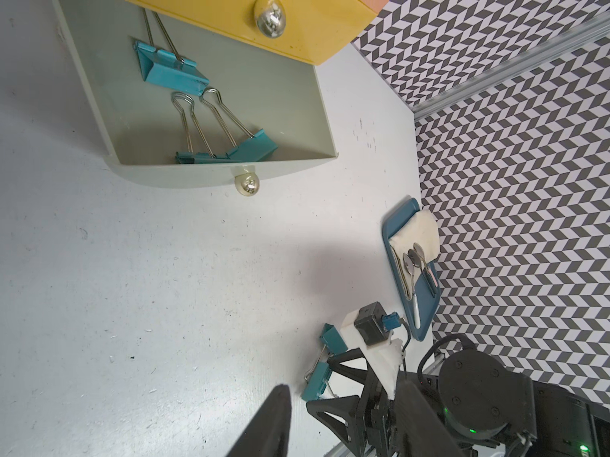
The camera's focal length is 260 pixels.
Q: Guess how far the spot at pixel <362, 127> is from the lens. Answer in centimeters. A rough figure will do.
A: 58 centimeters
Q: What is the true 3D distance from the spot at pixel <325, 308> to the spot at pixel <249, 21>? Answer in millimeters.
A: 337 millimeters
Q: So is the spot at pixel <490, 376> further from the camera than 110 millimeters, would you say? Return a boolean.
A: true
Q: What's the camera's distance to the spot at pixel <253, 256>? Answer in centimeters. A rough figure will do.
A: 33 centimeters
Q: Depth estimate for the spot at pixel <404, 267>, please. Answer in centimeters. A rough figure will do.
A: 58 centimeters
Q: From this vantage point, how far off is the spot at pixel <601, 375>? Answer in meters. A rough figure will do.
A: 0.50 meters
